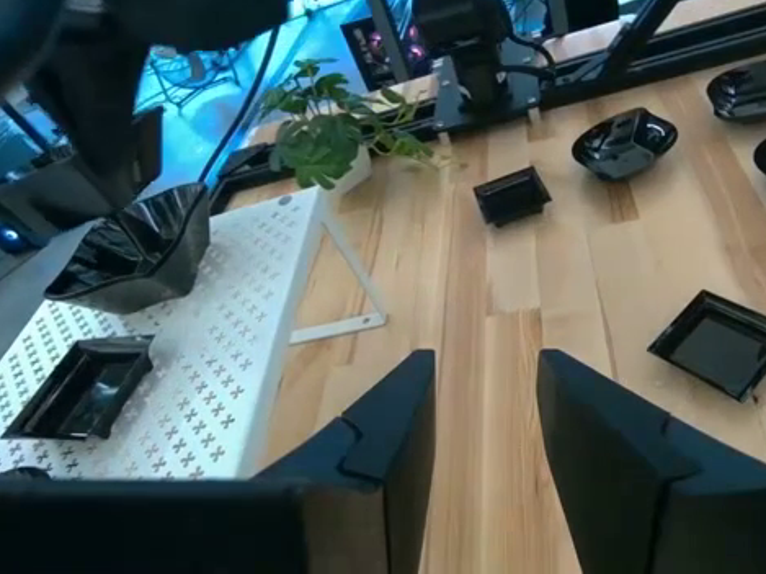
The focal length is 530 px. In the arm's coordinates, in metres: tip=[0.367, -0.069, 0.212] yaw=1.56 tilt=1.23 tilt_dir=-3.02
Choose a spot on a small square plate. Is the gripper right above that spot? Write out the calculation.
Small square plate: pixel (722, 342)
Where the gripper would land: below the picture
Gap right in the picture ~ 0.100 m
Gap up in the picture ~ 0.158 m
Picture right, in the arm's axes = (cos(yaw), sin(yaw)) = (cos(1.56), sin(1.56)) = (0.011, 1.000)
Picture up, in the arm's axes = (-sin(yaw), cos(yaw)) = (-1.000, 0.011)
Move = gap right * picture right + gap up * picture up = 0.100 * (0.011, 1.000) + 0.158 * (-1.000, 0.011) = (-0.157, 0.102) m
Target = tip + move = (0.367, -0.069) + (-0.157, 0.102) = (0.210, 0.033) m
Length of the move = sqrt((-0.157)**2 + 0.102**2) = 0.187 m
Lined up (within 0.02 m)? 0.187 >= 0.02, so no
